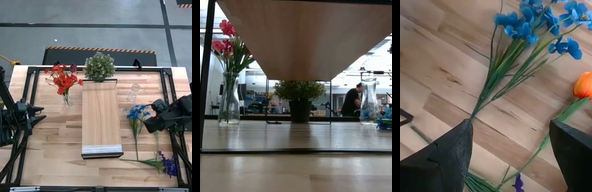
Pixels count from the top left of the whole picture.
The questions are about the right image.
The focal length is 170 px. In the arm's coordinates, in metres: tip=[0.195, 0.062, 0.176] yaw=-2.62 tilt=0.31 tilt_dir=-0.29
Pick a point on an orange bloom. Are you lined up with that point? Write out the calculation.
Orange bloom: at (586, 84)
Where the gripper would land: (528, 92)
Offset right in the image ≈ 0.084 m
Offset up in the image ≈ 0.016 m
Image right, in the arm's axes = (cos(yaw), sin(yaw)) = (cos(-2.62), sin(-2.62)) = (-0.867, -0.498)
Image up, in the arm's axes = (-sin(yaw), cos(yaw)) = (0.498, -0.867)
Move = offset right * image right + offset up * image up = 0.084 * (-0.867, -0.498) + 0.016 * (0.498, -0.867) = (-0.065, -0.056) m
New position = tip + move = (0.195, 0.062) + (-0.065, -0.056) = (0.130, 0.006) m
Distance to move = sqrt((-0.065)^2 + (-0.056)^2) = 0.086 m
Lined up (within 0.02 m)? 0.086 >= 0.02, so no
